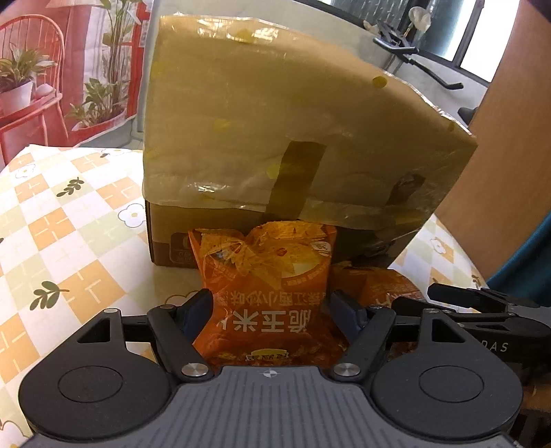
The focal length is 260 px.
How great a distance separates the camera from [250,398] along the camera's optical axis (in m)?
0.049

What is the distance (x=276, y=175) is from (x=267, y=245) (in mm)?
51

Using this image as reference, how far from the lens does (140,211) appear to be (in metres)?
0.278

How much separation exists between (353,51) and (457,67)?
2.175 feet

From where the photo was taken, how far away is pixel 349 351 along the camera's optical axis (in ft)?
0.220

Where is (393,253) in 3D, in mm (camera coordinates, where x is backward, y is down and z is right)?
(-297, 29, 147)

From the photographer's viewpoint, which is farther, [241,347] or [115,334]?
[241,347]

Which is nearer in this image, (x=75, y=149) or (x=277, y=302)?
(x=277, y=302)

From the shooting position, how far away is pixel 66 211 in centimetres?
23.7

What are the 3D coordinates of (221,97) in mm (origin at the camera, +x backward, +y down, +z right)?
(-136, -79, -32)

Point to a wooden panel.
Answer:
(509, 155)

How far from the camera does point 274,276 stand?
168 mm

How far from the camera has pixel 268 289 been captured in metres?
0.165

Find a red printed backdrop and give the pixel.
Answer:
(51, 69)

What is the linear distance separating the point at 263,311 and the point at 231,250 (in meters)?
0.049

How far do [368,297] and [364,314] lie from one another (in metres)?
0.117

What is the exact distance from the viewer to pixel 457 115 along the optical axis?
34.40 inches

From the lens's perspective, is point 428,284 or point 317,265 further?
point 428,284

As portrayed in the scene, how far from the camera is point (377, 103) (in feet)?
0.498
